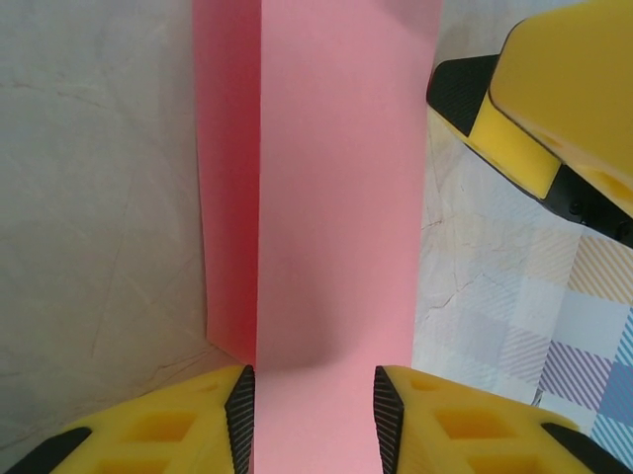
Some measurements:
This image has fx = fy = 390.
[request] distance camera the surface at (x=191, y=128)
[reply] It's roughly 8 centimeters from the lens.
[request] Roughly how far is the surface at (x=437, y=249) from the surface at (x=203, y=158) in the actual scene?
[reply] My estimate is 13 centimeters.
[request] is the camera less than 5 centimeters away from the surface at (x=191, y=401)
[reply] no
